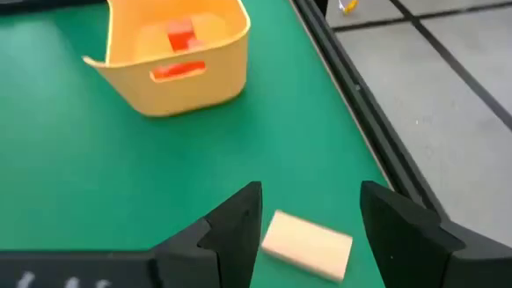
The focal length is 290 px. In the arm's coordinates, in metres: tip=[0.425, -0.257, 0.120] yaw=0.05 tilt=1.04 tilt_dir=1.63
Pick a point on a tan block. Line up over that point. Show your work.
Tan block: at (306, 246)
Where the gripper would land: (301, 276)
Gap right in the image ~ 0.004 m
Gap up in the image ~ 0.017 m
Image right, in the arm's axes = (cos(yaw), sin(yaw)) = (cos(0.05), sin(0.05)) = (0.999, 0.050)
Image up, in the arm's axes = (-sin(yaw), cos(yaw)) = (-0.050, 0.999)
Move = gap right * image right + gap up * image up = 0.004 * (0.999, 0.050) + 0.017 * (-0.050, 0.999) = (0.003, 0.017) m
Target = tip + move = (0.425, -0.257) + (0.003, 0.017) = (0.428, -0.240) m
Distance to move = sqrt(0.003**2 + 0.017**2) = 0.017 m
Already lined up (within 0.02 m)? 0.017 < 0.02, so yes
